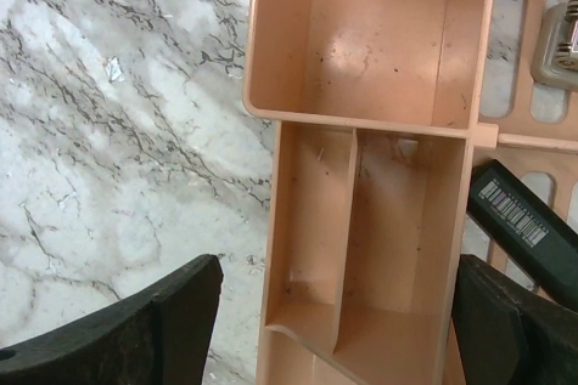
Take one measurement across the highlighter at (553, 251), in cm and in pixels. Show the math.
Real span ≈ 2.7 cm
Edges: (529, 277), (573, 231)
Apparent span = √((573 - 529)² + (277 - 231)²) = 64 px
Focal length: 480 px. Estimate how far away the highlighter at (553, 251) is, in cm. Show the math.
Distance from the camera = focal length · real span / apparent span = 480 · 2.7 / 64 = 20.2 cm
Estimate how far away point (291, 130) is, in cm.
19.2
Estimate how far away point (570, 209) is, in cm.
21.5
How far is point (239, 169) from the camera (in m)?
0.222
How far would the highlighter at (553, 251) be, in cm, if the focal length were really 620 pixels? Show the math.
Distance from the camera = focal length · real span / apparent span = 620 · 2.7 / 64 = 26.2 cm
